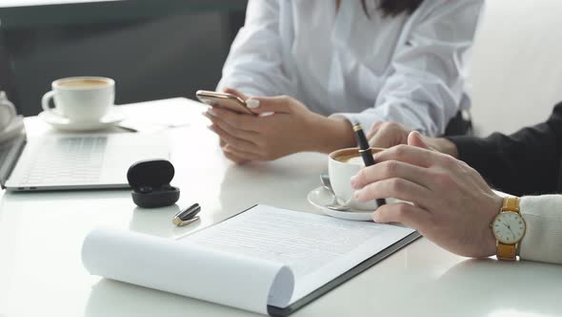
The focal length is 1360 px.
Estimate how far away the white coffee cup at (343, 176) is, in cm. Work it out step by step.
Opposite edges: (339, 149), (359, 210)
True size across the view ≈ 8.8 cm
Apparent size = √((359 − 339)² + (210 − 149)²) = 64 px
Distance from the camera = focal length × true size / apparent size = 1360 × 8.8 / 64 = 187.0 cm
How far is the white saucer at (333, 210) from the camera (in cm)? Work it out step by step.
Opposite edges: (310, 191), (371, 221)
True size across the view ≈ 9.3 cm
Apparent size = √((371 − 310)² + (221 − 191)²) = 68 px
Distance from the camera = focal length × true size / apparent size = 1360 × 9.3 / 68 = 186.0 cm
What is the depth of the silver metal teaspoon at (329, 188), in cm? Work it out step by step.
Opposite edges: (321, 174), (347, 210)
True size across the view ≈ 6.2 cm
Apparent size = √((347 − 321)² + (210 − 174)²) = 44 px
Distance from the camera = focal length × true size / apparent size = 1360 × 6.2 / 44 = 191.6 cm
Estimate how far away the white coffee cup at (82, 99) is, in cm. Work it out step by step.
Opposite edges: (41, 99), (114, 99)
True size across the view ≈ 12.4 cm
Apparent size = 114 − 41 = 73 px
Distance from the camera = focal length × true size / apparent size = 1360 × 12.4 / 73 = 231.0 cm
